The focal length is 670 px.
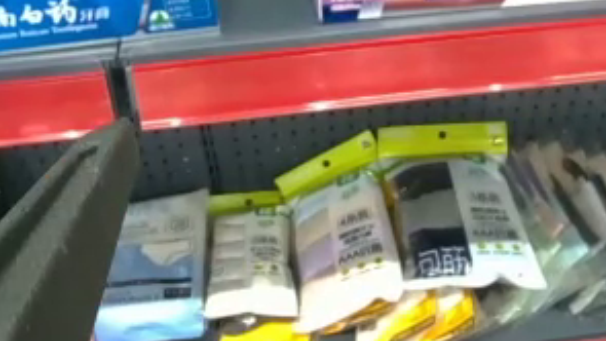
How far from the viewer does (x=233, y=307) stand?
72.6cm

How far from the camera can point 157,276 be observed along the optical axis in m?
0.753

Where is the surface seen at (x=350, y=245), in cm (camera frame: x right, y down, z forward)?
(5.0, 7.9, 72.1)

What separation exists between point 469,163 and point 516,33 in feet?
1.206

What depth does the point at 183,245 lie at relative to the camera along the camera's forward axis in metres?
0.775

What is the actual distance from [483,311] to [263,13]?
39.7cm

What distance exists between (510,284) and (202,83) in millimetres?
408

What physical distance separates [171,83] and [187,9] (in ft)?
0.153

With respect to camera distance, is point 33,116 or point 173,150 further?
point 173,150

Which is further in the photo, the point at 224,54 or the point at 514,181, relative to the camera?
the point at 514,181

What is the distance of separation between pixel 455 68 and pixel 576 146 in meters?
0.493

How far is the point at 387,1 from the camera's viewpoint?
41.3 cm

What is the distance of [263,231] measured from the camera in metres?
0.787

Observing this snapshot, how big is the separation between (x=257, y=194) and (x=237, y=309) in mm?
162

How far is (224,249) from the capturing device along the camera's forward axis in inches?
30.33

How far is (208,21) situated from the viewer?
42.3cm

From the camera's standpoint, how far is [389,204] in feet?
2.497

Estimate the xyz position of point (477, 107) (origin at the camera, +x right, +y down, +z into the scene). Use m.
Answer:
(0.211, -0.076, 0.815)

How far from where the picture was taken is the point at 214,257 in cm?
76.6

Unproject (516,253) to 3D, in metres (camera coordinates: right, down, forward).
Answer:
(0.213, 0.083, 0.670)

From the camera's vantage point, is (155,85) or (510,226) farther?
(510,226)
